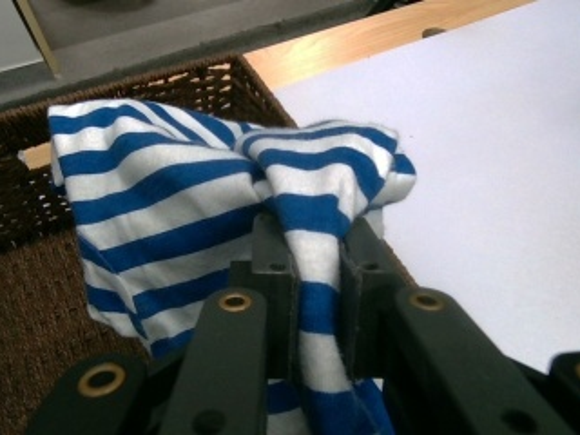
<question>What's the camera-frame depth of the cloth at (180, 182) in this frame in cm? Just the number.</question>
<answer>11.5</answer>
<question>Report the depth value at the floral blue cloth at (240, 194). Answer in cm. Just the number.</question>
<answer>No floral blue cloth visible.</answer>
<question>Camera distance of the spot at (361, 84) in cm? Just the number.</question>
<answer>46.6</answer>
